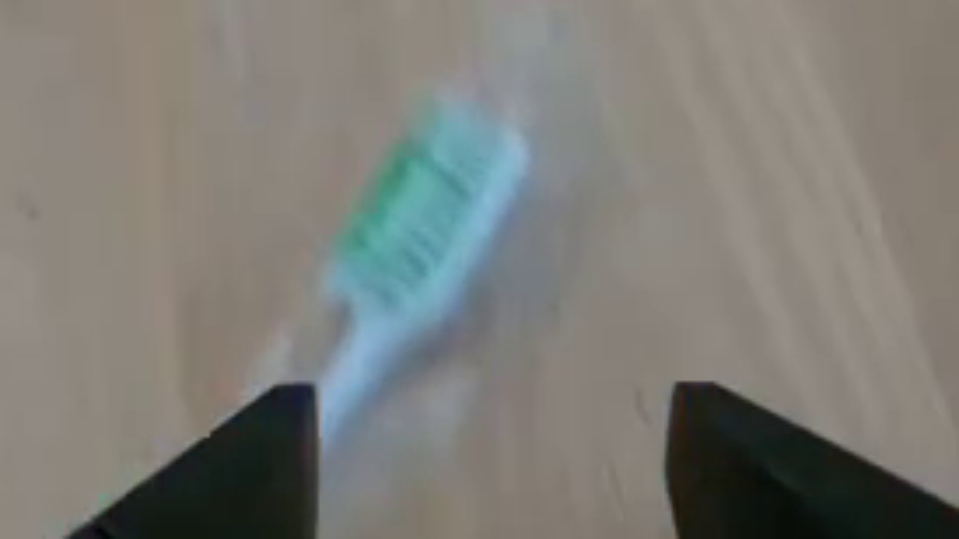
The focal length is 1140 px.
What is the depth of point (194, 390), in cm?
15.0
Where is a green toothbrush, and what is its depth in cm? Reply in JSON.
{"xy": [397, 246], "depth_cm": 14.4}
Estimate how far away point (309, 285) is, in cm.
15.3
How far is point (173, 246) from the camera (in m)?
0.159
